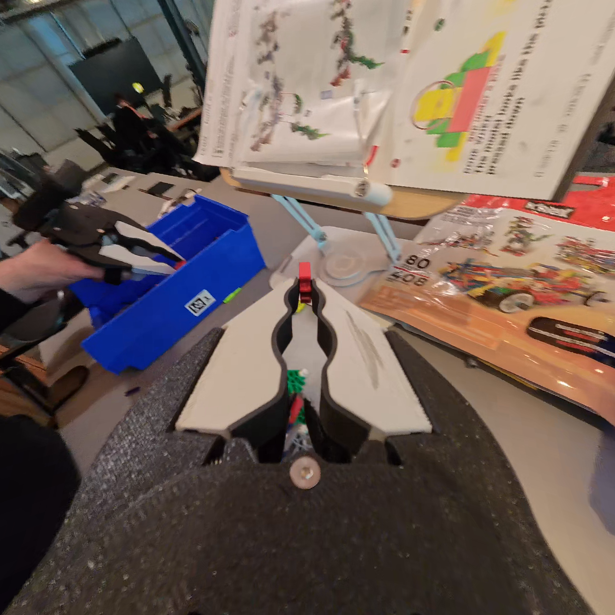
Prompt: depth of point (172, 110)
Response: 385.6 cm

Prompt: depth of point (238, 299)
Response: 44.3 cm

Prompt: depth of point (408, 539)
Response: 4.3 cm

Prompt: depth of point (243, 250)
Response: 42.2 cm

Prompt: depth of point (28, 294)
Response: 37.0 cm

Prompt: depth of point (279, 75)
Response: 27.1 cm

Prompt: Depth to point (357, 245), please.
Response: 42.6 cm

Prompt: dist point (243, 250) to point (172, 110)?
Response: 484.9 cm

